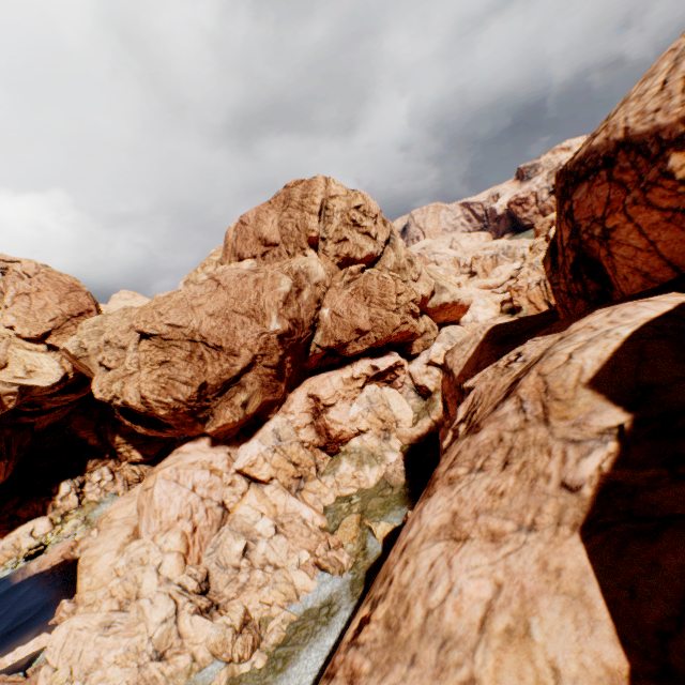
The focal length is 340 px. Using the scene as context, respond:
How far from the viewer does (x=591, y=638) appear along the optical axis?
3727 mm

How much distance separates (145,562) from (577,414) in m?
30.8

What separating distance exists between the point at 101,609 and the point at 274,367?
70.0 feet

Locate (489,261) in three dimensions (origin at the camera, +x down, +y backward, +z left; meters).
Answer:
(-18.76, -79.50, -34.16)

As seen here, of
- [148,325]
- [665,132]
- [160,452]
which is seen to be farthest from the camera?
[160,452]

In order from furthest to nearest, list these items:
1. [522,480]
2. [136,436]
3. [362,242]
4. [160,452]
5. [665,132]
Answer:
1. [160,452]
2. [136,436]
3. [362,242]
4. [665,132]
5. [522,480]

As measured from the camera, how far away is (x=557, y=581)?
436cm

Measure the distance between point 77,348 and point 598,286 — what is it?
157 ft

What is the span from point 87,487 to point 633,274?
7251cm

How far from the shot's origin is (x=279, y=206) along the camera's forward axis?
4525 centimetres

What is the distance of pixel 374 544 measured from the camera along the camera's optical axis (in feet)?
89.4

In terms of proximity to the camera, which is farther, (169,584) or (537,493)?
(169,584)

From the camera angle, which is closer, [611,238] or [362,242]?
[611,238]

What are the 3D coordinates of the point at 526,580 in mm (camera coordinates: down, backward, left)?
(3216, -4625, -2479)

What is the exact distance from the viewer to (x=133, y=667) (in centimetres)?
2039

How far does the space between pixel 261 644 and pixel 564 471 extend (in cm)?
2492

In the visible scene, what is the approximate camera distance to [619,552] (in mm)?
4164

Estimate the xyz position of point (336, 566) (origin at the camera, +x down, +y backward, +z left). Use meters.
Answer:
(17.11, -26.14, 0.45)

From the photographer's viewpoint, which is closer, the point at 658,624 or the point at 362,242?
the point at 658,624

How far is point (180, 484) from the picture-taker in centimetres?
2981

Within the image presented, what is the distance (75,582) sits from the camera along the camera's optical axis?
36750mm

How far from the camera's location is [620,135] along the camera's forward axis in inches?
387

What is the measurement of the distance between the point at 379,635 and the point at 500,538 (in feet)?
8.45
